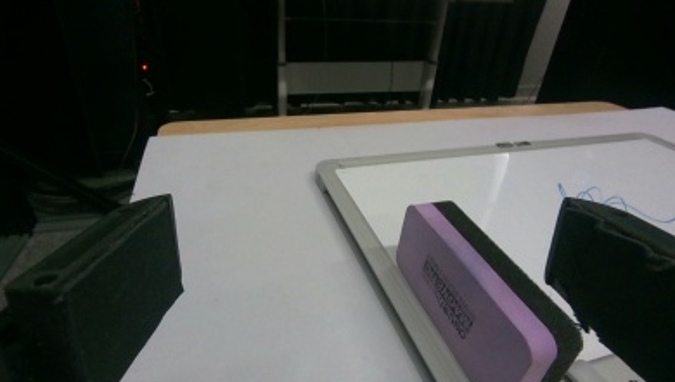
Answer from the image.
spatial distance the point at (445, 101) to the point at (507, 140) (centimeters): 224.0
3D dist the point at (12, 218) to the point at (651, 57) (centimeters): 197.9
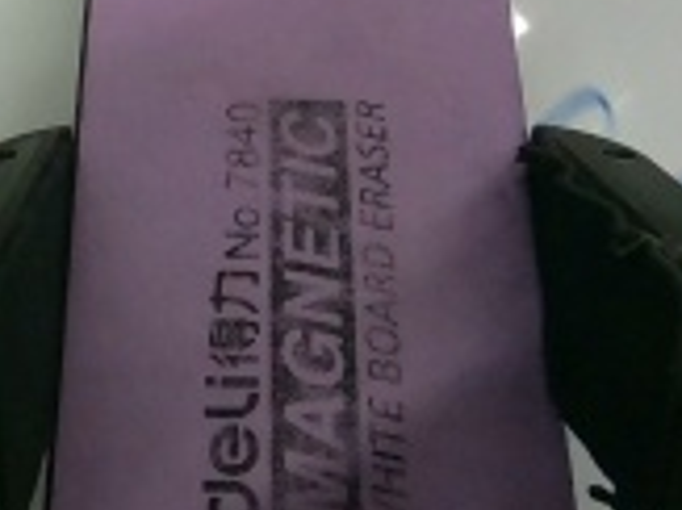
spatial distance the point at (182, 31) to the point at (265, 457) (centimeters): 4.4
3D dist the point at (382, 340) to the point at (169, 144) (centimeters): 2.8
